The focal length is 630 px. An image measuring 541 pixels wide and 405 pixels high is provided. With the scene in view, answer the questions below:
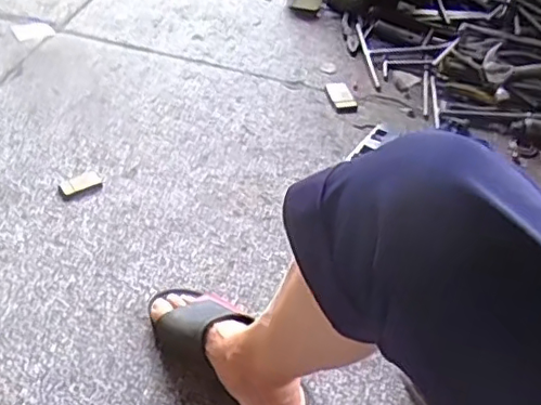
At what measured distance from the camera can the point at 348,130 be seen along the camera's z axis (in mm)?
1111

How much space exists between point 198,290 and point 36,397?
228 millimetres

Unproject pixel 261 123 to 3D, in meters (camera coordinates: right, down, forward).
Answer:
(-0.015, -0.137, 1.101)

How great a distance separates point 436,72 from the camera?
4.078 ft

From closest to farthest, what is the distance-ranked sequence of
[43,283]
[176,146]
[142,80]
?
[43,283] → [176,146] → [142,80]

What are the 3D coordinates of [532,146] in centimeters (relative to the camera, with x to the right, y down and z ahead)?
(45.6, -9.7, 111.6)

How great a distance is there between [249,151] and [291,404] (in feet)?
1.66

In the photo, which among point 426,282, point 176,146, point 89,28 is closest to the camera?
point 426,282

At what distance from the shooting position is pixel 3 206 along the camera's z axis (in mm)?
898

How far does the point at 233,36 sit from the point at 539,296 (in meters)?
1.07

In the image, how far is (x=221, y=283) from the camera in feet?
2.74

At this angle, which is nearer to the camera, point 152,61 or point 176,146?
point 176,146

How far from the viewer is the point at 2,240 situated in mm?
851

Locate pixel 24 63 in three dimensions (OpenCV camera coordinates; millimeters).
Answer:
(-457, -259, 1161)

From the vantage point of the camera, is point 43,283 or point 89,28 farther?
point 89,28

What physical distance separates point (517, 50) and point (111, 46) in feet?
2.65

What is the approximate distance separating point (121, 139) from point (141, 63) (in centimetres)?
22.0

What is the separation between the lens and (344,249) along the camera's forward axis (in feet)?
1.23

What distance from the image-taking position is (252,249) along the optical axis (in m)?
0.88

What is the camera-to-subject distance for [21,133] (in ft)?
3.34

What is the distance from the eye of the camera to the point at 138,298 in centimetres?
80.5

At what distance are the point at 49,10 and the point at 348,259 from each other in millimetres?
1135

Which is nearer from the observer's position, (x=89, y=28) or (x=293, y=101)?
(x=293, y=101)
